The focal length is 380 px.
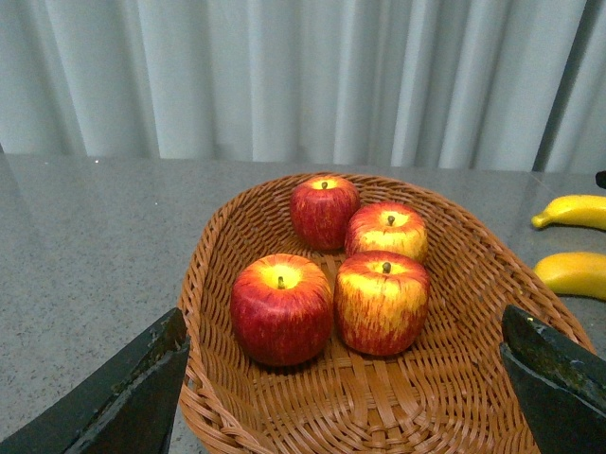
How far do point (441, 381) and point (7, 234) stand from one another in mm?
484

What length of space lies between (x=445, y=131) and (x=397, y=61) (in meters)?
0.14

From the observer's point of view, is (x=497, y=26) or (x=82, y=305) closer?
(x=82, y=305)

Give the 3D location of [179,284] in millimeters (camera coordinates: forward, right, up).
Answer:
(356, -117, -49)

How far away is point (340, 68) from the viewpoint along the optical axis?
1.908 ft

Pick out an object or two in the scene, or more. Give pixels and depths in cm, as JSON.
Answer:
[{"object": "basket", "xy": [465, 254], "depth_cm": 32.1}]

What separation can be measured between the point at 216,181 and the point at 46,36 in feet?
1.23

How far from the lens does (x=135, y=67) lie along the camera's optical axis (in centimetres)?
64.0

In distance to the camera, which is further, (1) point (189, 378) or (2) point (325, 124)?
(2) point (325, 124)

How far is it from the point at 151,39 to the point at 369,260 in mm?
506

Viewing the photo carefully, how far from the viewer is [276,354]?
0.23 metres

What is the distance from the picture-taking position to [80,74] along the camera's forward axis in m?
0.60

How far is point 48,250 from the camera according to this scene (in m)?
0.41

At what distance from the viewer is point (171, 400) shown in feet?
0.29

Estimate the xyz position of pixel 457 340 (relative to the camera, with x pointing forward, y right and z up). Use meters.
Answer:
(0.282, 0.116, -0.081)

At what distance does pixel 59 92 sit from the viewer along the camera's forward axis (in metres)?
0.66

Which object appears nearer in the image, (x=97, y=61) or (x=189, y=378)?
(x=189, y=378)

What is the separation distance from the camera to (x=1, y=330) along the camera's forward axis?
30.2 cm
